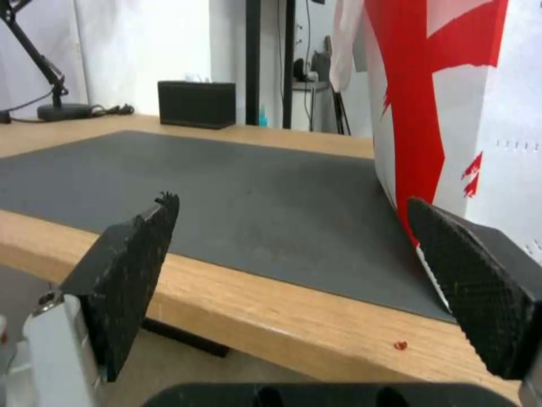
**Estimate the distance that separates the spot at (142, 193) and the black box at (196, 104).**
A straight line from the spot at (142, 193) to the black box at (196, 104) would be 45.2 centimeters long.

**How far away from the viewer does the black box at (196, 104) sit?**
From the lens, the black box at (196, 104) is about 80.1 centimeters away.

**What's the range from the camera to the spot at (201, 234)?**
In this image, the depth of the spot at (201, 234) is roughly 30.8 centimeters.

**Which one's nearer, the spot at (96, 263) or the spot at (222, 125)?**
Comparing the spot at (96, 263) with the spot at (222, 125), the nearer to the camera is the spot at (96, 263).

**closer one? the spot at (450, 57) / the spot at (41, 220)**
In the comparison between the spot at (450, 57) and the spot at (41, 220), the closer to the camera is the spot at (450, 57).

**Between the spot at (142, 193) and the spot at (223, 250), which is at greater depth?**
Comparing the spot at (223, 250) and the spot at (142, 193), the more distant object is the spot at (142, 193).

